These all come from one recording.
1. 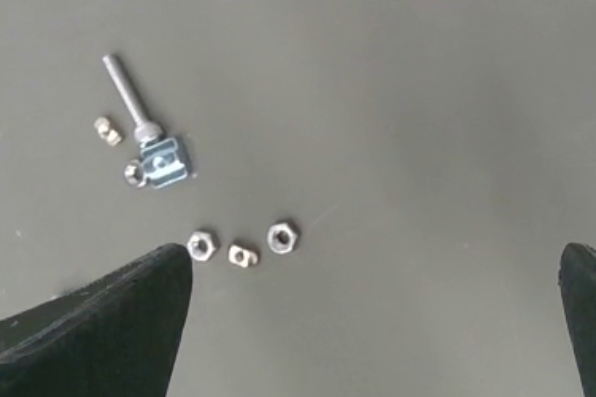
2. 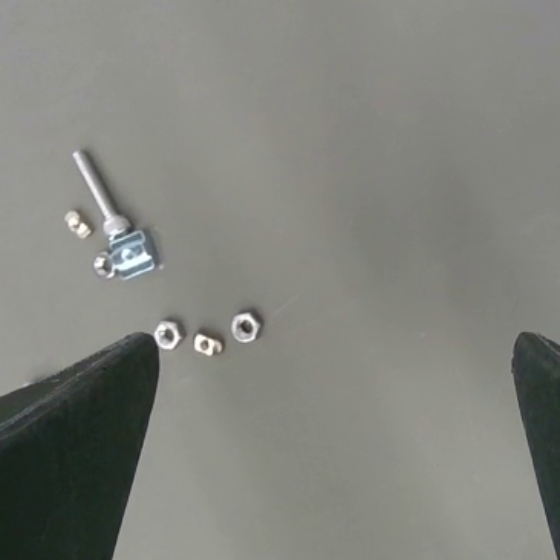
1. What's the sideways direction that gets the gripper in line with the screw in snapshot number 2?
Left.
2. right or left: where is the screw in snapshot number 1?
Left.
